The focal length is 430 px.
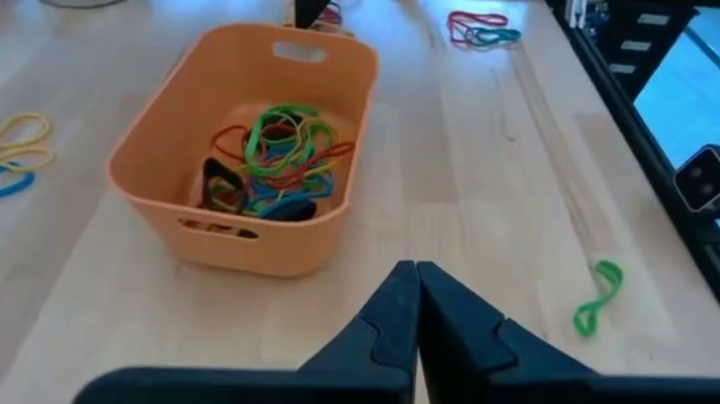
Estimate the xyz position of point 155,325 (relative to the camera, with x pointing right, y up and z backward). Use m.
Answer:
(-0.128, -0.077, -0.267)

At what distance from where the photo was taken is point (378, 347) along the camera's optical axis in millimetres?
63

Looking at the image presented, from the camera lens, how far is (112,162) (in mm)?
247

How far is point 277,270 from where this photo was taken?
281mm

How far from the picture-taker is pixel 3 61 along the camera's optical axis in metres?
0.429

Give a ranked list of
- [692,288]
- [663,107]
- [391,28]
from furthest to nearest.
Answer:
[663,107], [391,28], [692,288]

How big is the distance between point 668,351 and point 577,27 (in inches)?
18.08

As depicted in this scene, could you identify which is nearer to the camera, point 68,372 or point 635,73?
point 68,372

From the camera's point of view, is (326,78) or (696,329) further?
(326,78)

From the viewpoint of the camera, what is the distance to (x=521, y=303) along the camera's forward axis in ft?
0.974

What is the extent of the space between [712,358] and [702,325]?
0.079 feet

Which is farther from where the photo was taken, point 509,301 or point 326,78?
point 326,78

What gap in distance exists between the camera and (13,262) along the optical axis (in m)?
0.286

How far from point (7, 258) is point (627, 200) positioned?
1.583 feet

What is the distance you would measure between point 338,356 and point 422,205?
0.294 m

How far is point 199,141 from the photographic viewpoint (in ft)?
1.153

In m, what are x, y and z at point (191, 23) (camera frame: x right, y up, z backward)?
(-0.199, 0.211, -0.506)

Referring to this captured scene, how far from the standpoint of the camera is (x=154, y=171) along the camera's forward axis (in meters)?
0.291

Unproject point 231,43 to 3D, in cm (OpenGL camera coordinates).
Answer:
(-10.8, 13.4, -36.1)

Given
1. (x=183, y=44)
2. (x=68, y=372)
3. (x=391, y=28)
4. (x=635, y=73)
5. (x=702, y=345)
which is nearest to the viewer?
(x=68, y=372)

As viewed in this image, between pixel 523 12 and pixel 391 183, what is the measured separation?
0.399 m

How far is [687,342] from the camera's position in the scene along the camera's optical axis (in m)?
0.287

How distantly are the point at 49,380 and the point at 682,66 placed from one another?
115.31 inches
